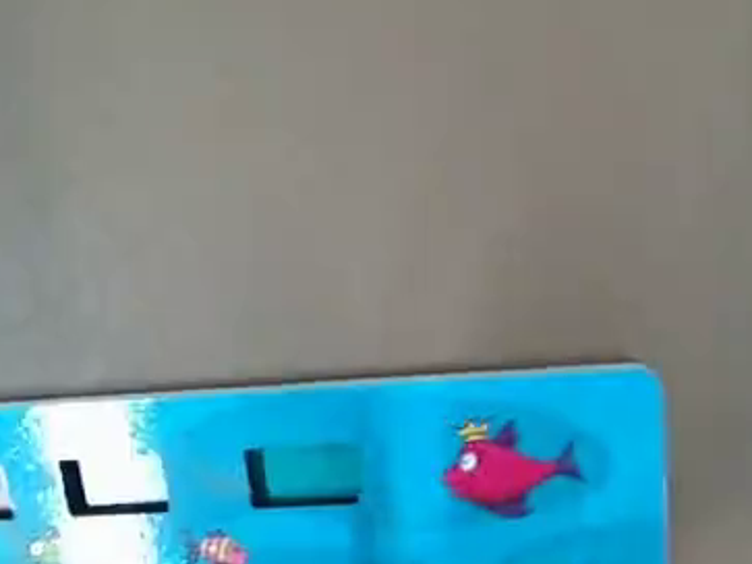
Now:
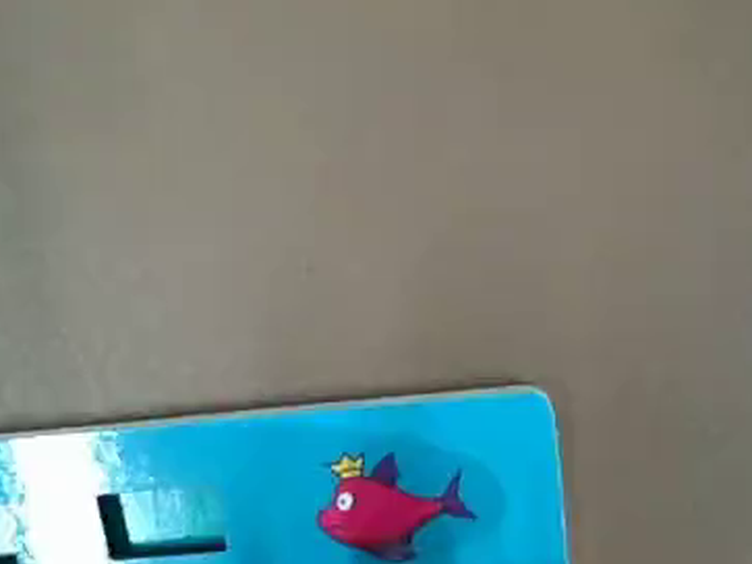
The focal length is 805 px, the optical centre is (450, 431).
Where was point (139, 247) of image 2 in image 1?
[294, 228]
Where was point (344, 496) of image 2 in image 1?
[468, 457]
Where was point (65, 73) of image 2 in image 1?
[238, 71]
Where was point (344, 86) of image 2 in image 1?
[488, 89]
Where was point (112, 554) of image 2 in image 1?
[255, 503]
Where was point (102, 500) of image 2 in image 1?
[249, 454]
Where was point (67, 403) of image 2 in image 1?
[219, 366]
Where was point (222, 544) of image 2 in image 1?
[356, 496]
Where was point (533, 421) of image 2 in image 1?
[641, 396]
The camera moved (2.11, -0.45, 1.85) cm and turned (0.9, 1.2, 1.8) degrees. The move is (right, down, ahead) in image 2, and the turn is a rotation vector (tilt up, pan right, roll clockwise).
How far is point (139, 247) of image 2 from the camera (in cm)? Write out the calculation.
Same point in image 1: (294, 228)
Lens distortion: small
Without the rotation = (294, 228) rotated by (-0.9, -1.2, -1.8) degrees = (271, 246)
Parallax in x = 271 - 139 = 132 px
Pixels from centre = 271 - 450 = -179 px
Depth = (focal length · move right - pixels from centre · move ahead) / parallax = (805 · 2.11 - (-179) · 1.85) / 132 = (1698.55 - (-331.15)) / 132 = 2029.7 / 132 = 15.4 cm
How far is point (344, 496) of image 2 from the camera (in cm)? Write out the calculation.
Same point in image 1: (468, 457)
Lens distortion: small
Without the rotation = (468, 457) rotated by (-0.9, -1.2, -1.8) degrees = (452, 469)
Parallax in x = 452 - 344 = 108 px
Pixels from centre = 452 - 450 = 2 px
Depth = (focal length · move right - pixels from centre · move ahead) / parallax = (805 · 2.11 - 2 · 1.85) / 108 = (1698.55 - 3.7) / 108 = 1694.85 / 108 = 15.7 cm
